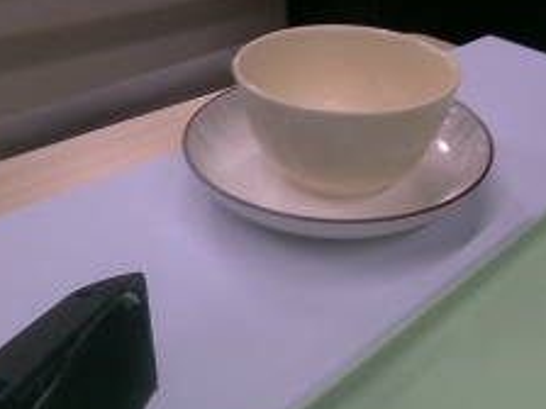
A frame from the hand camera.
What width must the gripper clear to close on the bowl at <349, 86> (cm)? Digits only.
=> 9.9
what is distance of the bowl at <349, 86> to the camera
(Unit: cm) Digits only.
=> 34.1
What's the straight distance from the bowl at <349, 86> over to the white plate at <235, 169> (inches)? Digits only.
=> 3.6
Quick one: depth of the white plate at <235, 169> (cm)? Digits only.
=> 32.3
